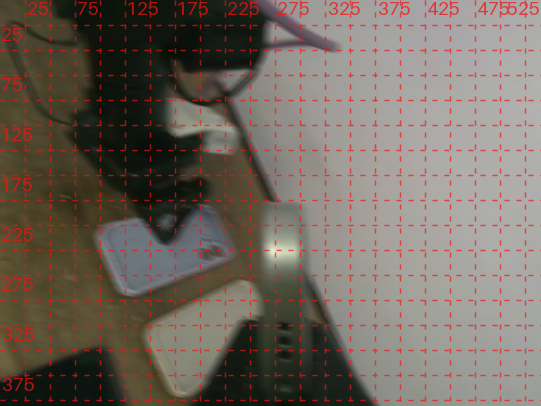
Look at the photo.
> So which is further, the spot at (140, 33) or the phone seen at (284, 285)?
spot at (140, 33)
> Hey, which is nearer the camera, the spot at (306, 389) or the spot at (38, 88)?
spot at (306, 389)
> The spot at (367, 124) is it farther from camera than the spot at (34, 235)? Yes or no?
yes
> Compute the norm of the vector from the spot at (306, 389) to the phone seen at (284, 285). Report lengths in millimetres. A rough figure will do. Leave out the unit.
19
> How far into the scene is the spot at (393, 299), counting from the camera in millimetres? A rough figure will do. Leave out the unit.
531
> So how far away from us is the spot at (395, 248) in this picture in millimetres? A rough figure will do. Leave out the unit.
519
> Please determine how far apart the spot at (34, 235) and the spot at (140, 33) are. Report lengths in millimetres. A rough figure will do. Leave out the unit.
220
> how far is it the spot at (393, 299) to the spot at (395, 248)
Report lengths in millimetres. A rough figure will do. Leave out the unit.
73
